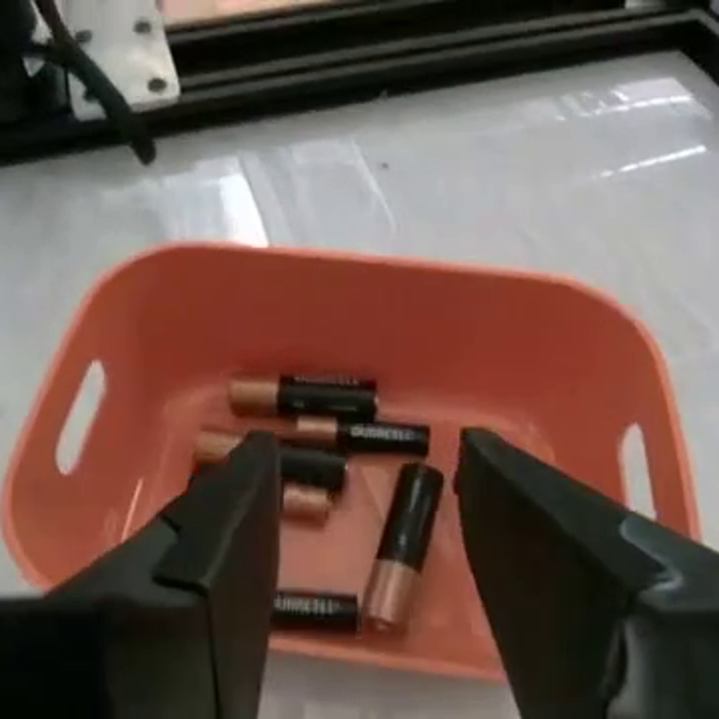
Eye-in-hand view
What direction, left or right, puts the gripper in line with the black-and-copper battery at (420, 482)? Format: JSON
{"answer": "right"}
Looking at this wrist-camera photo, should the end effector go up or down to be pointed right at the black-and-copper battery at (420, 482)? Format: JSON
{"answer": "down"}
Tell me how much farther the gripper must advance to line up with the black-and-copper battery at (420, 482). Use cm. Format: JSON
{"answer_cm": 7.6}
